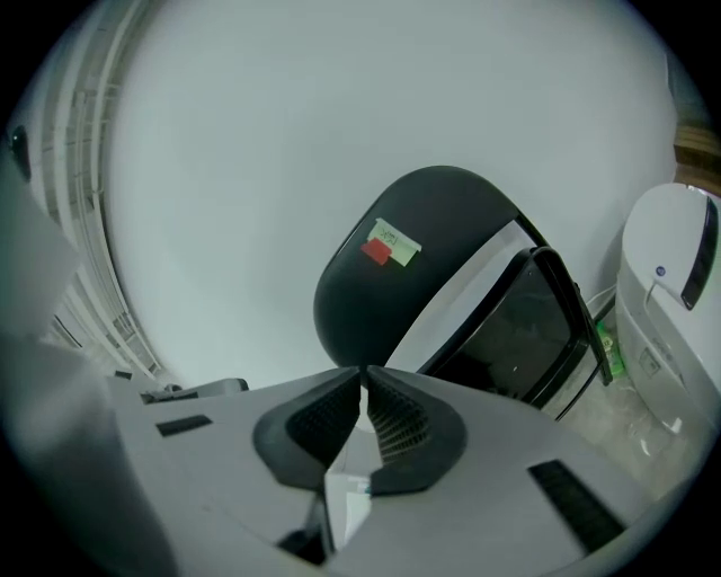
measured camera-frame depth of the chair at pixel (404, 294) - 0.285 metres
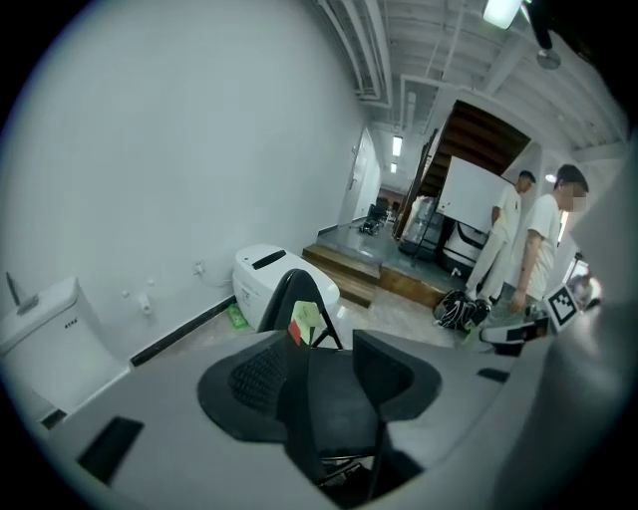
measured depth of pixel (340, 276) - 1.765 metres
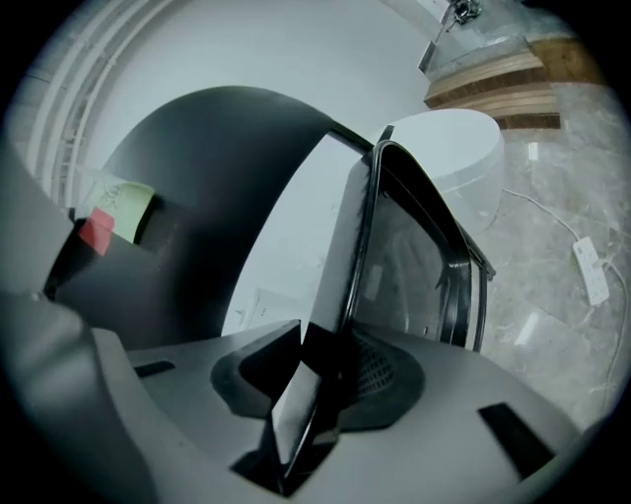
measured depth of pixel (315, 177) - 0.869 metres
